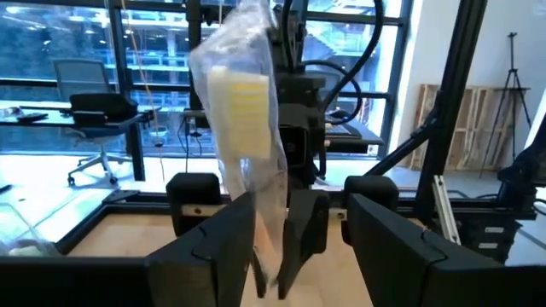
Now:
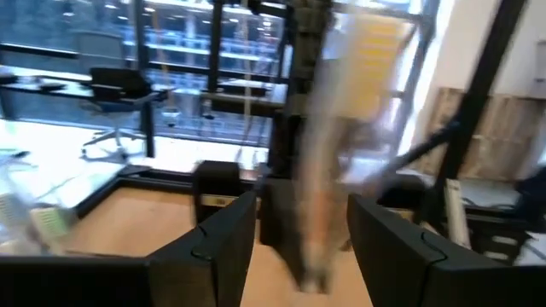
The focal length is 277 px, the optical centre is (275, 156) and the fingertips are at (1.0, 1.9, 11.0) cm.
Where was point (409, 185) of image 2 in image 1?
[389, 186]
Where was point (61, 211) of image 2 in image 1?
[45, 248]
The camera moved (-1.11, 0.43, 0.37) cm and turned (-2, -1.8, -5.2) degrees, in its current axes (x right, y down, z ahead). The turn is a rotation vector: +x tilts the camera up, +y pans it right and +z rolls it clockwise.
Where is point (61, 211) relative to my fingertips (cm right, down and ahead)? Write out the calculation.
Match in image 1: (45, 248)
Lens distortion: small
Corrected for the turn = (45, 248) rotated by (2, 1.8, 5.2) degrees = (55, 215)
Parallax in x = 55 − 61 = -6 px, too small to triangulate
Depth ≈ 23.9 cm
Right of the camera ≈ -18.7 cm
Down from the camera ≈ 4.9 cm
From the fingertips = (right, down, depth) − fingertips = (-18.7, 4.9, 23.9) − (1.0, 1.9, 11.0) = (-19.7, 3.0, 12.9) cm
Would the fingertips close on that exact spot? no
